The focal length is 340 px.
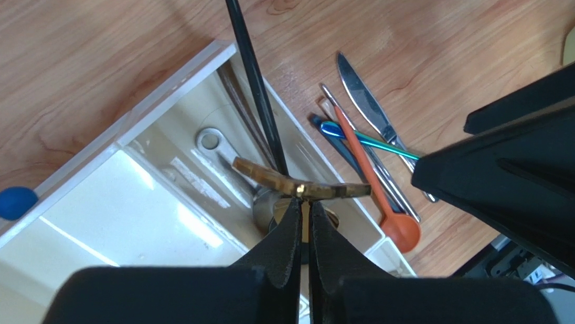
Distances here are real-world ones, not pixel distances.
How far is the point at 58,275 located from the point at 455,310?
29.0cm

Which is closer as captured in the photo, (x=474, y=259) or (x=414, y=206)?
(x=414, y=206)

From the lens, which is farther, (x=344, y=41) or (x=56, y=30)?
(x=344, y=41)

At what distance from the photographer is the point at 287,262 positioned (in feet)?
0.260

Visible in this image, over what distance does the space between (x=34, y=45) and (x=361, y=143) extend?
0.229m

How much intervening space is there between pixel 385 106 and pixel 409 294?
27.6cm

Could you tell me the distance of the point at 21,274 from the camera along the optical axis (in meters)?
0.242

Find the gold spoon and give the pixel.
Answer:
[283, 181]

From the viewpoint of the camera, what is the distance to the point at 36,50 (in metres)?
0.204

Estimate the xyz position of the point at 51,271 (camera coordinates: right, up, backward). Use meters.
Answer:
(-0.165, -0.077, -0.247)

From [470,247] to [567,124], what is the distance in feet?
1.123

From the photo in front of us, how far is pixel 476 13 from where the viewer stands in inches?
11.24

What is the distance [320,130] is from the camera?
0.267m

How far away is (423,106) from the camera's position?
0.302 m

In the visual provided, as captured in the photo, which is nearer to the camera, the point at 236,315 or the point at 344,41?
the point at 236,315

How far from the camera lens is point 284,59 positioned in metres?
0.249

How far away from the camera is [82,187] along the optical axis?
235mm

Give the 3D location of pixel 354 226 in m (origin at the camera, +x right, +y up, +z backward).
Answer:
(0.049, -0.046, -0.243)
